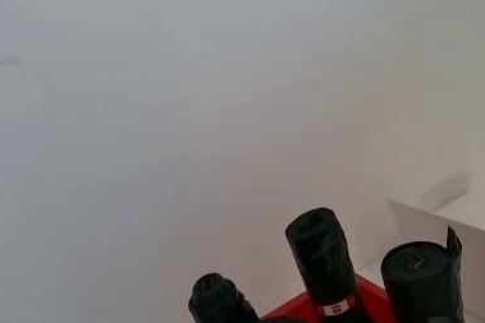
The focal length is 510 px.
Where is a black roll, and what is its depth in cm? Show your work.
Location: (315, 235)
Edges: (313, 303), (358, 287)
Size in pixels = √((358 − 313)² + (303 − 287)²) = 48 px
Real size ≈ 4.0 cm
Distance from the camera = focal length × real size ÷ size in pixels = 510 × 4.0 ÷ 48 = 42.5 cm
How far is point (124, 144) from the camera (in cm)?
47.4
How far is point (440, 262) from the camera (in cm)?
31.0
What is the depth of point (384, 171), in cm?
62.6
